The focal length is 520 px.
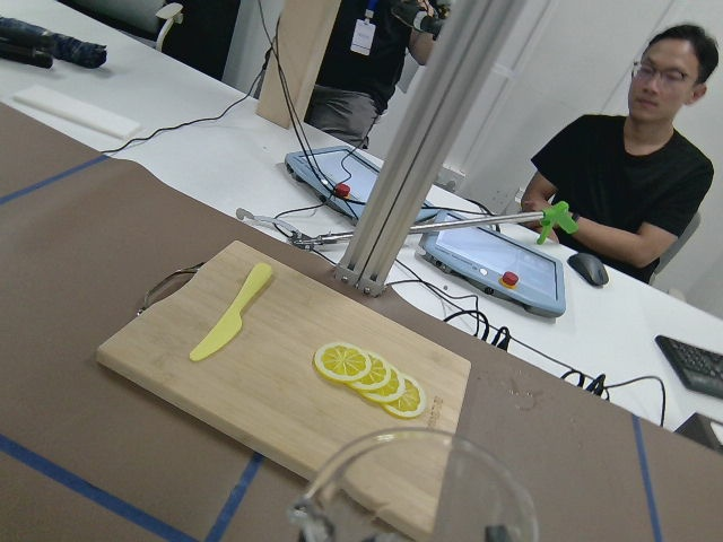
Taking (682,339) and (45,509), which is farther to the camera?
(682,339)

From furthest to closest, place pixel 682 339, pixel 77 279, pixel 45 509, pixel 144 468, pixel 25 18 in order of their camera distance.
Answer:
pixel 25 18, pixel 682 339, pixel 77 279, pixel 144 468, pixel 45 509

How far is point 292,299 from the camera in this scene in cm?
60.1

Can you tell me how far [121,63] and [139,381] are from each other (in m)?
1.06

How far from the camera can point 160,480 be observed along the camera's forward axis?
406mm

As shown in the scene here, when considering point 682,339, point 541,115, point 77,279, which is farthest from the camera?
point 541,115

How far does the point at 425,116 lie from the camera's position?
553 millimetres

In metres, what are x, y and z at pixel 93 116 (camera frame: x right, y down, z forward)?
(-0.517, -0.293, 1.000)

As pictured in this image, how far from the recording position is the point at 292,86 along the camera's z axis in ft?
4.08

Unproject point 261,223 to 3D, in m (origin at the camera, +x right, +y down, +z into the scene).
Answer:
(-0.178, -0.081, 0.918)

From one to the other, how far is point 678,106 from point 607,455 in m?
1.19

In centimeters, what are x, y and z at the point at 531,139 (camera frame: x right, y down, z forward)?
(77.2, -59.5, 239.2)

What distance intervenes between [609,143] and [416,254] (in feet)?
2.97

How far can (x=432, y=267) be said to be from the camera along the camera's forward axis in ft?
3.29

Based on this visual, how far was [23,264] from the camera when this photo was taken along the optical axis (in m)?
0.53

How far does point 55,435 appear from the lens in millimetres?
405

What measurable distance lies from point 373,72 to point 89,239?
1143 millimetres

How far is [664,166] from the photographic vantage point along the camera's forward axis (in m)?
1.48

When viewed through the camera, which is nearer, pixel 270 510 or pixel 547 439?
pixel 270 510

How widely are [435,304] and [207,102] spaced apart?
762 millimetres

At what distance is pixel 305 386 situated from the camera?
1.666 feet

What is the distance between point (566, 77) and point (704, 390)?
65.13 inches

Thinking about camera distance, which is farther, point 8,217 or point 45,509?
point 8,217
